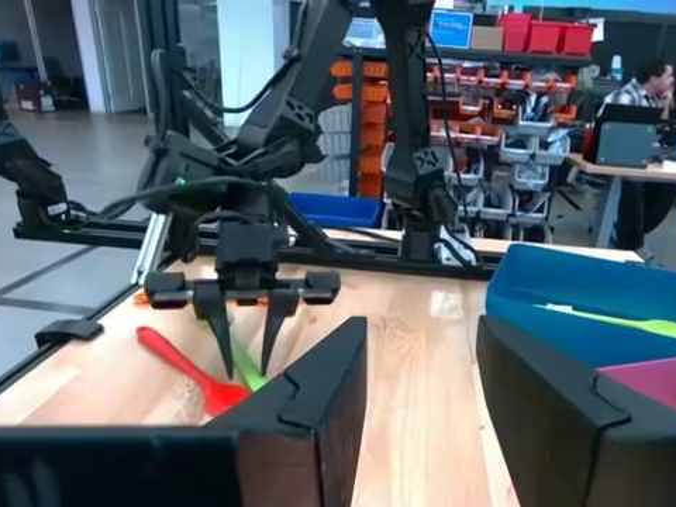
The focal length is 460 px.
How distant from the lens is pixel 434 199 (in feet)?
2.115

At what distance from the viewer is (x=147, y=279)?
1.423 ft

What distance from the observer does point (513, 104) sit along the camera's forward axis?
6.669 feet

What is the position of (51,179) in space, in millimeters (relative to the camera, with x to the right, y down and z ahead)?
(-440, -114, 740)

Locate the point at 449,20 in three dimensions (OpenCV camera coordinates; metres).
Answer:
(0.485, -1.004, 1.924)

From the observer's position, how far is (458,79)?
203.1cm

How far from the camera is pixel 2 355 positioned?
1.923 meters

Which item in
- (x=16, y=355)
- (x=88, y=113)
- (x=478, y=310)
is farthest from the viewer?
(x=88, y=113)

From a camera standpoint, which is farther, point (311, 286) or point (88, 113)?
point (88, 113)

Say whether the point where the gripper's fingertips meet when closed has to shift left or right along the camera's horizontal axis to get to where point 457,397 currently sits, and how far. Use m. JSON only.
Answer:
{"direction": "right", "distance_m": 0.092}

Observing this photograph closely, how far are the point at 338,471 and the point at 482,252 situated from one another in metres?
0.668

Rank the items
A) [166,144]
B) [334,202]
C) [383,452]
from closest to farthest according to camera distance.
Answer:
[383,452] → [166,144] → [334,202]

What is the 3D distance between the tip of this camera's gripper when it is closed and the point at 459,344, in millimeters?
417

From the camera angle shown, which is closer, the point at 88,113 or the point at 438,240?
the point at 438,240

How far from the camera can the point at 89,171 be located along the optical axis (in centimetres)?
372.6

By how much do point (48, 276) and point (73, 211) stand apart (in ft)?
7.151

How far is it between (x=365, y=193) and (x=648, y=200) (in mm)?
1668

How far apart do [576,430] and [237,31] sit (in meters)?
5.026

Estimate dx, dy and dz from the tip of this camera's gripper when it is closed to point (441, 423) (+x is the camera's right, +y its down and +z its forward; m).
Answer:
(0.070, 0.128, 0.280)

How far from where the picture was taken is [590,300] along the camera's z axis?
571mm

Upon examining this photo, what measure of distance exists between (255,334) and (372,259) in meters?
0.228

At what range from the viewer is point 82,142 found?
4.657 metres

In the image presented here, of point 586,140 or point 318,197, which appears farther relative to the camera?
point 318,197

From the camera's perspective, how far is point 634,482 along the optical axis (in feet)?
0.159

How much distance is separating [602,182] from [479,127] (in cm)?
80.0

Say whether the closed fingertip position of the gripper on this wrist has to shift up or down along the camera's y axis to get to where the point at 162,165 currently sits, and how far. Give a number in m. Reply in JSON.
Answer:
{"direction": "up", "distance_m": 0.101}

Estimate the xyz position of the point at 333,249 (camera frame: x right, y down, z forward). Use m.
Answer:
(-0.005, -0.005, 0.682)
